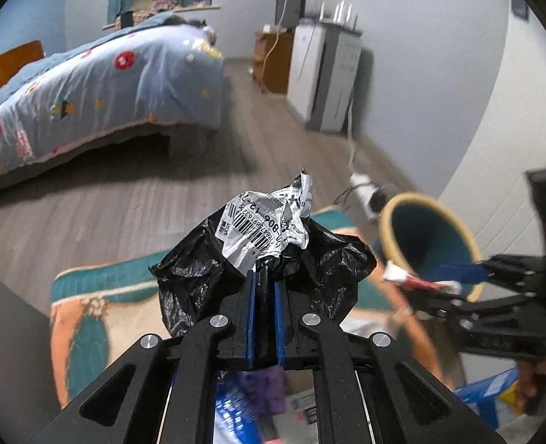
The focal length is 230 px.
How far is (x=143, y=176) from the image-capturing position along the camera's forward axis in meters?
0.760

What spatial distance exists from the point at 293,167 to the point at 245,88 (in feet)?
3.767

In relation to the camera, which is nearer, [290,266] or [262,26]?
[290,266]

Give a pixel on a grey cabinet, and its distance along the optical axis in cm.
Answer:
[325,80], 93.3 cm

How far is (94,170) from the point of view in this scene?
759mm

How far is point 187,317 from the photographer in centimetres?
12.2

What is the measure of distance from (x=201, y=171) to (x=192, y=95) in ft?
0.939

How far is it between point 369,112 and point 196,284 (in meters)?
1.173

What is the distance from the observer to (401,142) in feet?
2.705

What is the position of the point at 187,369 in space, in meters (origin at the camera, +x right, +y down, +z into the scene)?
(-0.024, 0.041, 0.050)

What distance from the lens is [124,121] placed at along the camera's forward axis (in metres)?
0.618

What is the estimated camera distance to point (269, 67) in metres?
1.364

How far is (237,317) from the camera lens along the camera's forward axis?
0.080m

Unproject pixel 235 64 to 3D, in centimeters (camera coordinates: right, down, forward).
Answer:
(-47.0, -205.6, 242.5)

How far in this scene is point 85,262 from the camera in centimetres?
49.5

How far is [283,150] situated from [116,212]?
2.359 ft

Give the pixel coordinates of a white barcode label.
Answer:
(262, 229)

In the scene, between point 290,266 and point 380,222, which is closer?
point 290,266

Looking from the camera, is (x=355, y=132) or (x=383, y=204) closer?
(x=383, y=204)

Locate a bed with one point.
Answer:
(82, 87)

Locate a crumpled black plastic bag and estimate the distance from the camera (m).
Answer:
[192,272], 0.131 m
